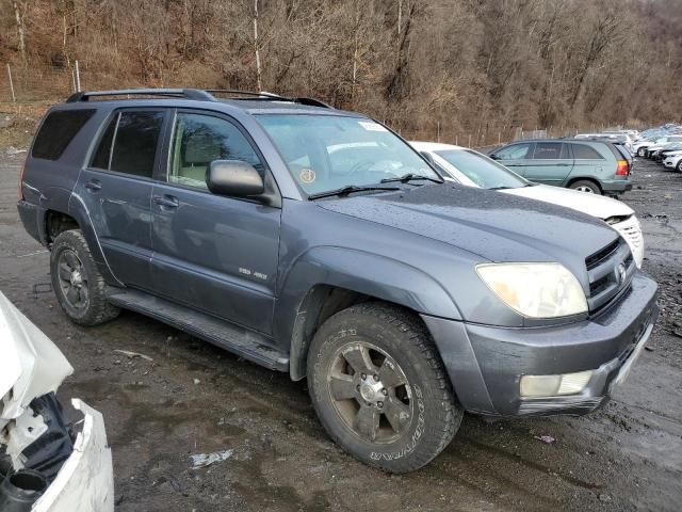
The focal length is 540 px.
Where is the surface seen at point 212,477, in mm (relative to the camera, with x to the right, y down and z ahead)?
(-649, 1117, 2752)

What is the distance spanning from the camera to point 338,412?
289 cm

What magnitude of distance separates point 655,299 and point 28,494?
3128 mm

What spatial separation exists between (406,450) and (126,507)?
134 cm

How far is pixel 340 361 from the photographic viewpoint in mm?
2852

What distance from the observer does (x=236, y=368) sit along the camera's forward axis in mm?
3955

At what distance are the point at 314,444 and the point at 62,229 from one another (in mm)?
3171

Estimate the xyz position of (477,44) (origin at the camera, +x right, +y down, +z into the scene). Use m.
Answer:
(12.83, -19.83, 51.06)

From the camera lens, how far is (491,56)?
55.0 m

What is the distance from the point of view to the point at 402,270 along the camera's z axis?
8.25 ft

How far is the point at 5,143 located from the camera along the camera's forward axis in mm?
18719

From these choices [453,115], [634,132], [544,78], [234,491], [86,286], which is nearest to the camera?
[234,491]

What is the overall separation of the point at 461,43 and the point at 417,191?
149ft

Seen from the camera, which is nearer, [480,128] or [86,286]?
[86,286]

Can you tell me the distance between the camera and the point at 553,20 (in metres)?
63.5

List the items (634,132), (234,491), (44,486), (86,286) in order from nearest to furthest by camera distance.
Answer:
(44,486) < (234,491) < (86,286) < (634,132)

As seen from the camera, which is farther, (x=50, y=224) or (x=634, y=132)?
(x=634, y=132)

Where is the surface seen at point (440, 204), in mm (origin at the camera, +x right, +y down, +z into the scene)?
(569, -295, 3111)

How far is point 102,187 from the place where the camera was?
411 cm

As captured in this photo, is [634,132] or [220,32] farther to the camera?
[634,132]

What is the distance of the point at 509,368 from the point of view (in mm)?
2340

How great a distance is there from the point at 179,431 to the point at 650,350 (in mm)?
3784

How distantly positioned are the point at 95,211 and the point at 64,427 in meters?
2.80
